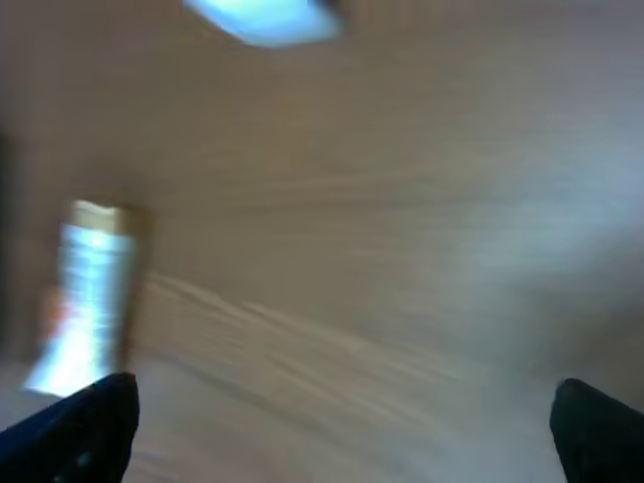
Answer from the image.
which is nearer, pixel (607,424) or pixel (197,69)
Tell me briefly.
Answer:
Pixel (607,424).
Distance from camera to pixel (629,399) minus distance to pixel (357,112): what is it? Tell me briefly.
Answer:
-9.3 cm.
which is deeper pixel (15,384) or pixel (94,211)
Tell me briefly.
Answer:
Pixel (15,384).
